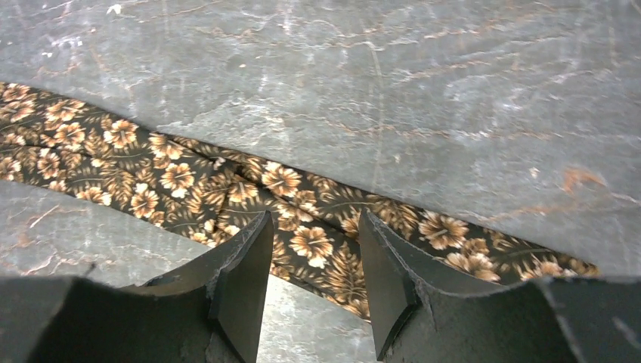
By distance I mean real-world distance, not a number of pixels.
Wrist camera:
Point (395, 182) to point (270, 349), how far? Tell me briefly.
Just about 5.1 inches.

need distance point (551, 204) to point (221, 186)
Tell me briefly.
Approximately 7.4 inches.

In terms of distance to the camera, which is greater: point (433, 46) or point (140, 203)? Tell me briefly.
That would be point (140, 203).

I'm trying to tell which is farther from the camera, point (551, 204) or point (221, 186). Tell me briefly.
Point (221, 186), by depth.

Is distance camera to point (270, 349) smaller than 6 inches?
nope

Which one's further back, point (395, 182) or point (61, 304)? Tell me briefly.
Point (395, 182) is the farther one.

